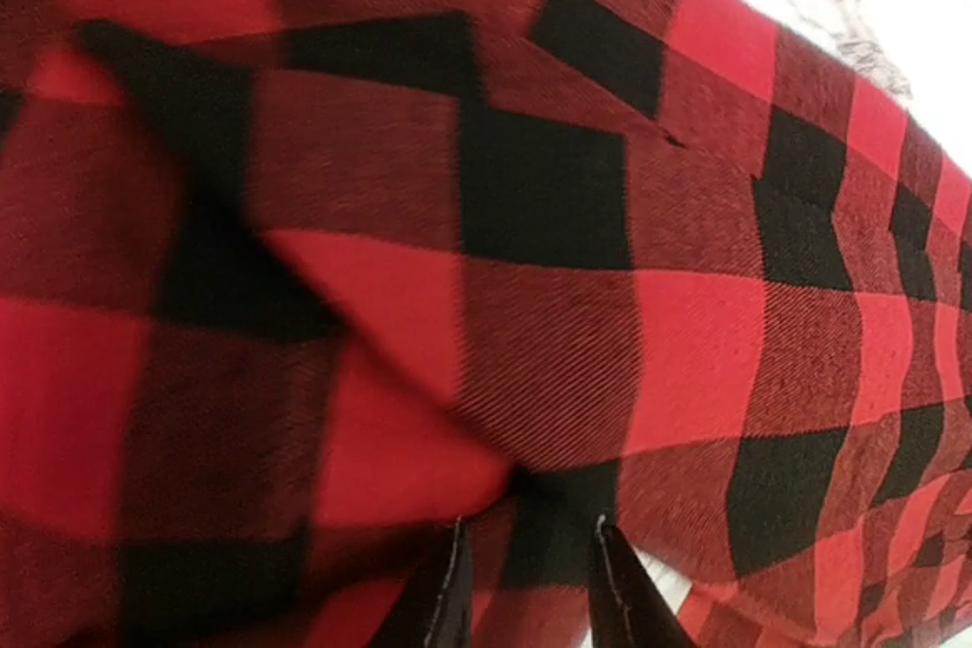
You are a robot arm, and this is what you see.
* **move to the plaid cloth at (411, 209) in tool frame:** 2 centimeters left, then 6 centimeters up, then 2 centimeters forward
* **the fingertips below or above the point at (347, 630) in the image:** above
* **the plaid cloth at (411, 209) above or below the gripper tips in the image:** above
